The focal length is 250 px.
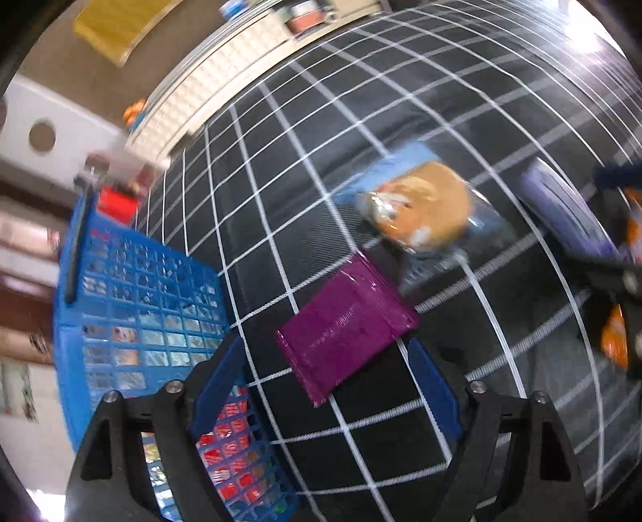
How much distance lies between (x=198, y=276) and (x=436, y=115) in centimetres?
21.3

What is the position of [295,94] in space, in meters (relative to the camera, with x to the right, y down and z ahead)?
(-0.031, -0.183, 0.210)

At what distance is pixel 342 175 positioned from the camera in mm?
161

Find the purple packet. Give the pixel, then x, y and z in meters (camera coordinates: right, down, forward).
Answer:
(346, 327), at (0.012, 0.031, 0.128)

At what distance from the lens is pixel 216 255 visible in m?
0.199

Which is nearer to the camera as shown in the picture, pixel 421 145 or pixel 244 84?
pixel 421 145

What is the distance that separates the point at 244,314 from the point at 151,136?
1.520 metres

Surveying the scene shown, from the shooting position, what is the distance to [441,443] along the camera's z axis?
97mm

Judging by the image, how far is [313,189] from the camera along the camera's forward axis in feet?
0.552

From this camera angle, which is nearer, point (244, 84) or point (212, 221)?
point (212, 221)

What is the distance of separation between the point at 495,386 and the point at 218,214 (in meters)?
0.248

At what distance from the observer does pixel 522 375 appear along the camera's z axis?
3.44 inches

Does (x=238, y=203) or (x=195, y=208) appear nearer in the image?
(x=238, y=203)

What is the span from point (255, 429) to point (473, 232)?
7.23 inches

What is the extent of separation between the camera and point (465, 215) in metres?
0.102

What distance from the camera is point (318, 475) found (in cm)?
11.9

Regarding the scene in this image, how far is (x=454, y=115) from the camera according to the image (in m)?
0.133

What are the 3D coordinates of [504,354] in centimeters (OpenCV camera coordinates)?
(9.2, 4.4, 9.6)
